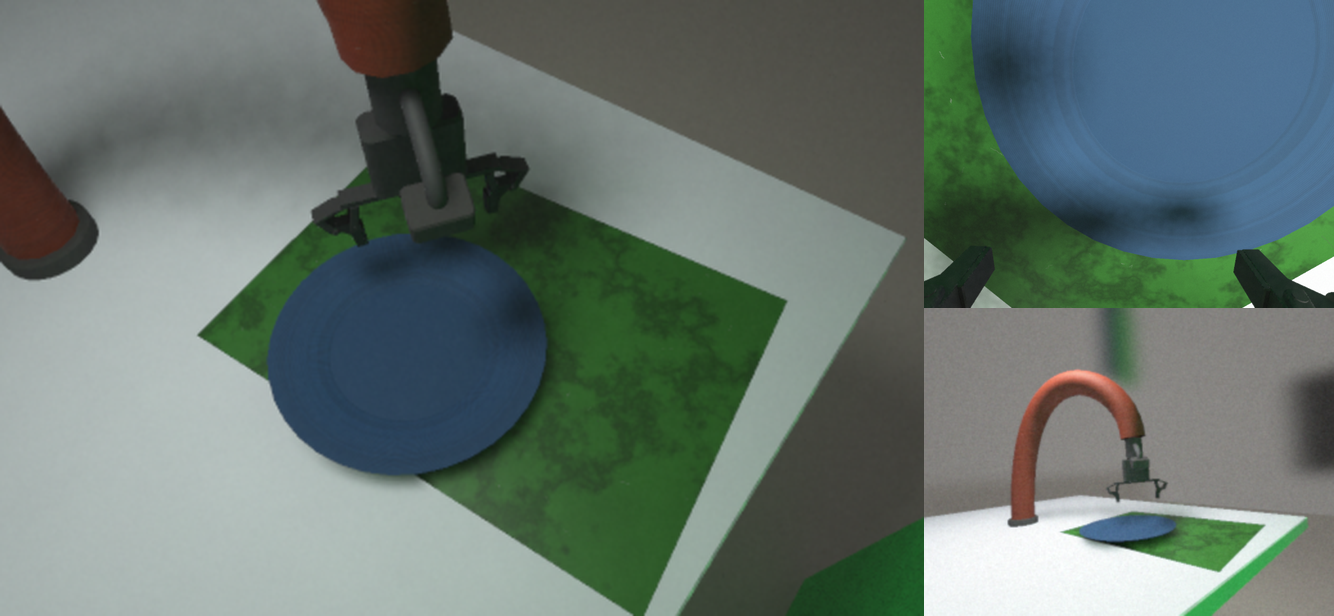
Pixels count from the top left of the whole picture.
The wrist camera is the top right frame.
Who's farther from the camera here, the spot at pixel 1157,277 or the plate at 1185,113?
Answer: The spot at pixel 1157,277
What's the distance between the spot at pixel 1157,277 and the plate at 1185,113 in inches? Say it as you would aloud.
Answer: Five inches
As seen in the photo, which lies farther from the camera: the spot at pixel 1283,152 or the spot at pixel 1191,280?
Answer: The spot at pixel 1191,280
Let me know the depth of the spot at pixel 1177,130. In inches, please. Say it as you would aloud.
Answer: Six inches
distance from camera to the spot at pixel 1098,57 in inches? Say it as you would aloud.
Answer: Six inches
